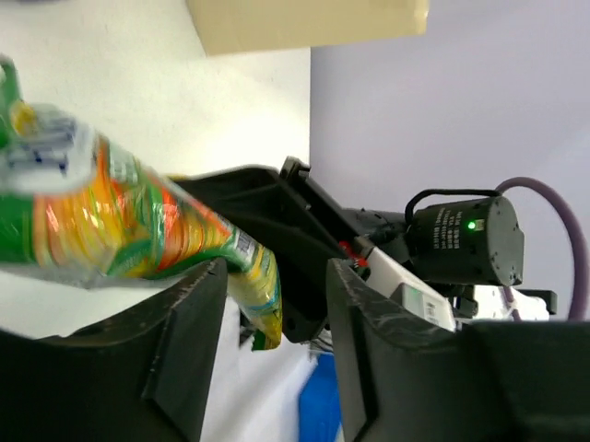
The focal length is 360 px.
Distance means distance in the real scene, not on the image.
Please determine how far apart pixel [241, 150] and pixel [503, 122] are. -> around 54.4 centimeters
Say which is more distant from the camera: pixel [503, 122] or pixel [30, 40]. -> pixel [503, 122]
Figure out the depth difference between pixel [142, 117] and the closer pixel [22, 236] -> around 28.2 centimeters
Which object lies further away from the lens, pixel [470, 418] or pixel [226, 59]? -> pixel [226, 59]
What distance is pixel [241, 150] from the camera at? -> around 57.2 centimeters
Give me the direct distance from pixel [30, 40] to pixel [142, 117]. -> around 11.9 centimeters
